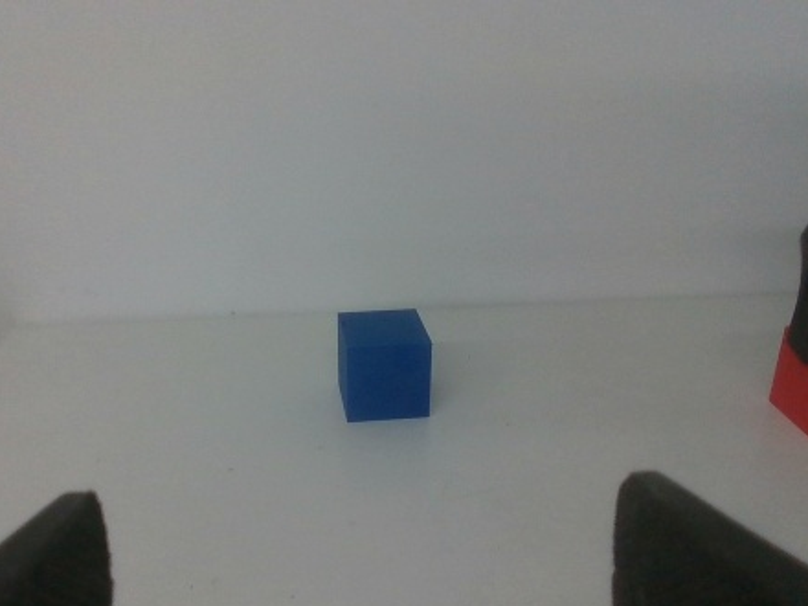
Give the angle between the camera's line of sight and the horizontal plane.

23°.

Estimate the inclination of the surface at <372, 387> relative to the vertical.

7°.

